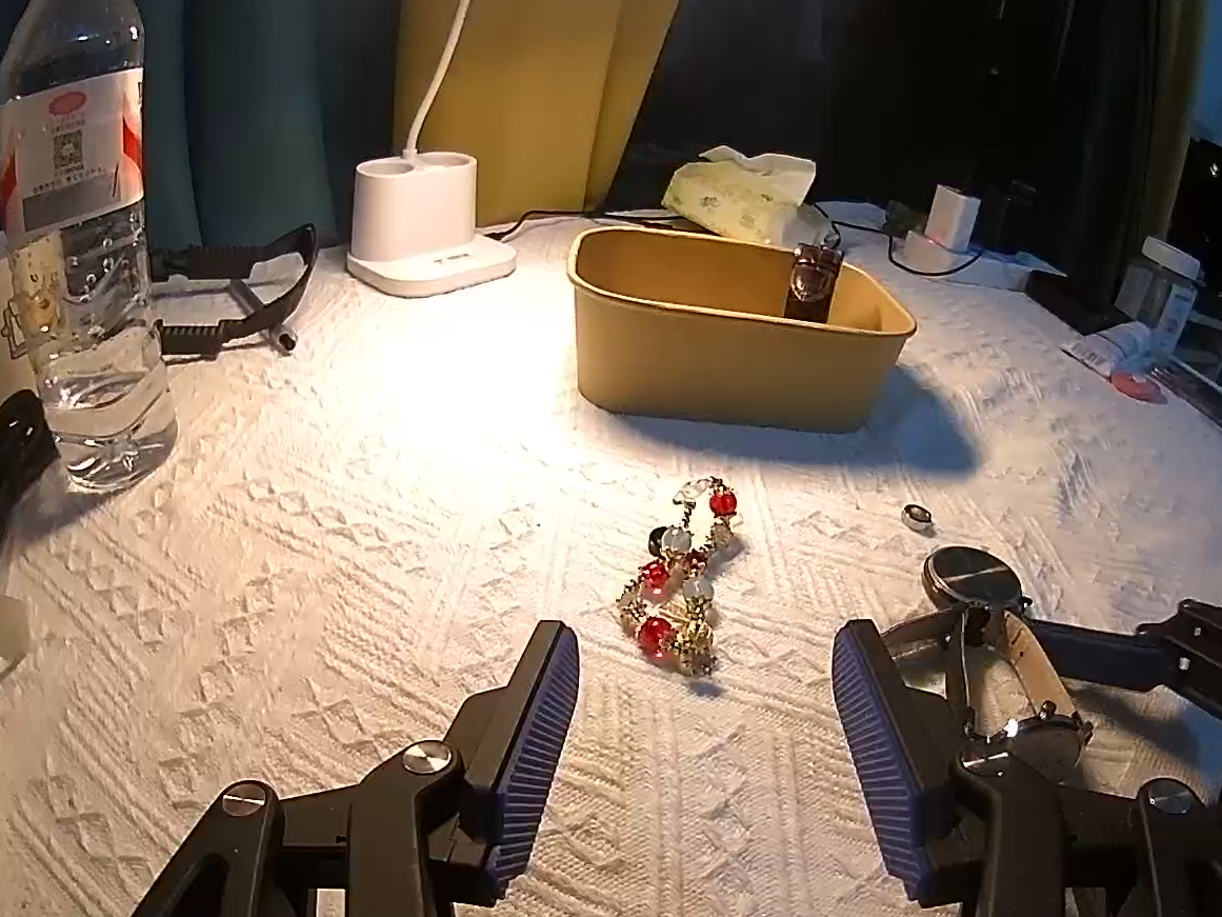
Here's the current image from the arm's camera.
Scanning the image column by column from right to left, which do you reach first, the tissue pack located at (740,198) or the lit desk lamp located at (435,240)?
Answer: The tissue pack.
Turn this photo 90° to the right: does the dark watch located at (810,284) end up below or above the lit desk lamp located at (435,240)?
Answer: Below.
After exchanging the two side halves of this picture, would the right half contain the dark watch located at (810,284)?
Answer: No.
